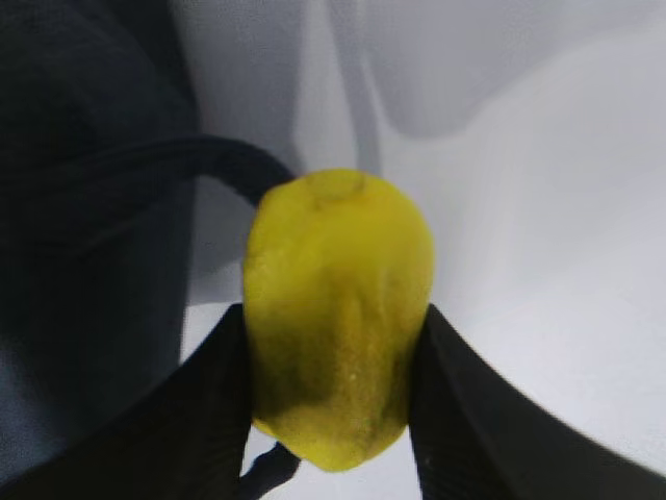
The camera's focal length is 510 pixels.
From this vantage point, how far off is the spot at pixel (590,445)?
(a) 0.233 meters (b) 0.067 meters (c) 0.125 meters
b
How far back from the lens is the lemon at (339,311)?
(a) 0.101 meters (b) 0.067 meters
a
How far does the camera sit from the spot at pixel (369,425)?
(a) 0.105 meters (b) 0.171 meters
a
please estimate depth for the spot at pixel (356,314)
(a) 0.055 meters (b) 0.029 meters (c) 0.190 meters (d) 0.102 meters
d
